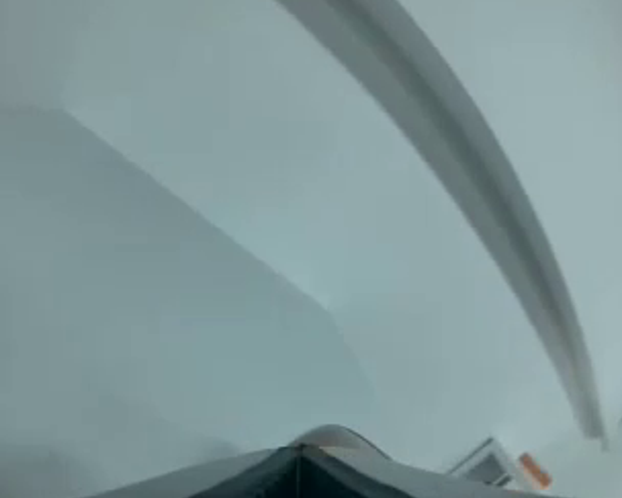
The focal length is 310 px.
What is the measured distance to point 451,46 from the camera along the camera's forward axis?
2.448ft

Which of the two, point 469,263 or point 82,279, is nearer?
point 82,279

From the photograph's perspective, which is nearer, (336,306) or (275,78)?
(275,78)

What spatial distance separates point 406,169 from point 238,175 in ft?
1.708

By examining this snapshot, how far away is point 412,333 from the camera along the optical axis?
121.8 cm

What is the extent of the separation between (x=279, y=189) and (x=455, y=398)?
55.16 inches

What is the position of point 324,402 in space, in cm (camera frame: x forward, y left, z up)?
(50.0, -2.6, -26.7)

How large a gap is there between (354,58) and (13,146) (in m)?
0.851

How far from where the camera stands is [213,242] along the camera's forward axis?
769mm

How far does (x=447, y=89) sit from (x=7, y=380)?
1.082 metres

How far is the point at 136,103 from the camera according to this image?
2.435 ft

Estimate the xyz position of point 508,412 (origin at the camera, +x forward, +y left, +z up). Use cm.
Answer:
(166.2, -130.0, -101.3)

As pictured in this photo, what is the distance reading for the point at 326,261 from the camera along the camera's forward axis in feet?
3.341

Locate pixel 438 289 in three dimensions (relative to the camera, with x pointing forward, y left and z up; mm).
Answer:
(1170, -502, -152)

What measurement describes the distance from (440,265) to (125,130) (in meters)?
1.129

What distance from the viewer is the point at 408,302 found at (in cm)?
115.5

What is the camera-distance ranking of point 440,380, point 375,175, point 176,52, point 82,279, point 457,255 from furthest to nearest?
point 440,380
point 457,255
point 375,175
point 176,52
point 82,279

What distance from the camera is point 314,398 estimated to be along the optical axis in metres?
0.486

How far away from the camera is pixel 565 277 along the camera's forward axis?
1.131m

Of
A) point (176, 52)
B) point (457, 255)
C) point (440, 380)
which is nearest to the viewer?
point (176, 52)

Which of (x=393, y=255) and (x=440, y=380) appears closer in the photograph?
(x=393, y=255)

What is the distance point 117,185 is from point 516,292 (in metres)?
1.558

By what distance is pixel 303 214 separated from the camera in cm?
95.1
